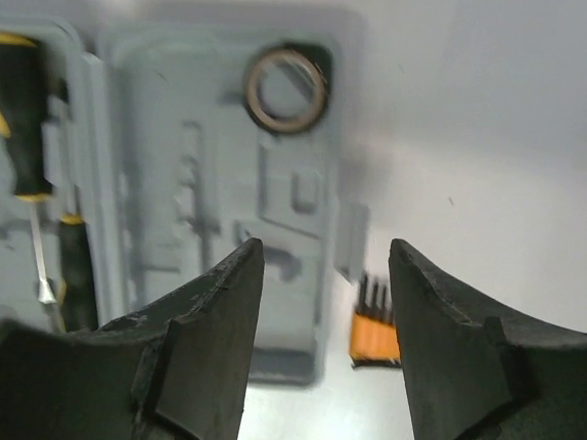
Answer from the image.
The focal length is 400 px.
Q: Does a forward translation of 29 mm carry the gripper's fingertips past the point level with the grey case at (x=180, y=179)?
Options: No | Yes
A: No
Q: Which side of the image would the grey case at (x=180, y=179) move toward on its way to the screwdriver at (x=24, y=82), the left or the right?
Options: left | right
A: left
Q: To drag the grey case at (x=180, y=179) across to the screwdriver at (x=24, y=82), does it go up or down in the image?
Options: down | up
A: up
